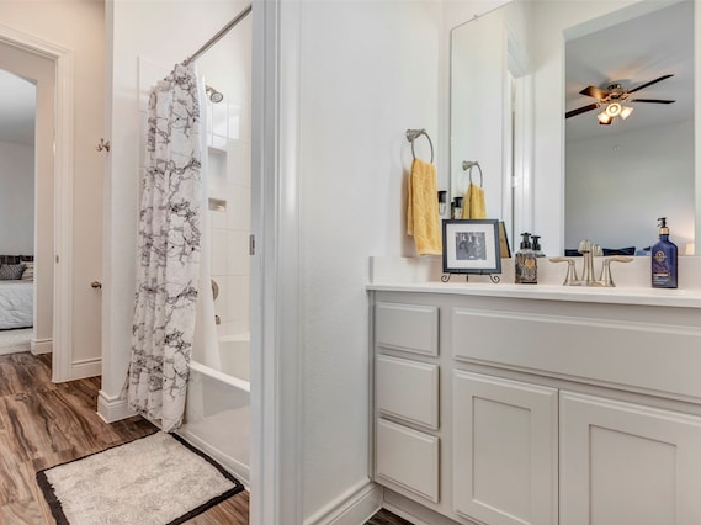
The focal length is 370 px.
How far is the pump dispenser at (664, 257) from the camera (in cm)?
119.7
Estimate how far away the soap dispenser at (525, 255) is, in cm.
146.3
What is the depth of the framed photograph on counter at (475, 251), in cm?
153.5
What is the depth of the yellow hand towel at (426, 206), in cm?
149.1
